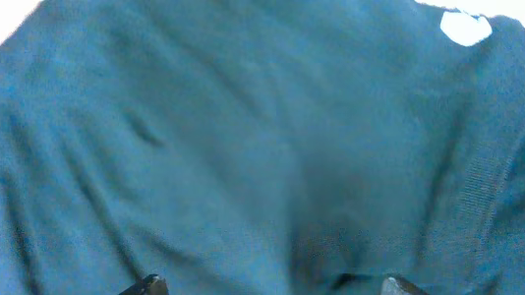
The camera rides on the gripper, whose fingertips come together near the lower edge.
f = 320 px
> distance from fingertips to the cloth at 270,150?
0.116 m.
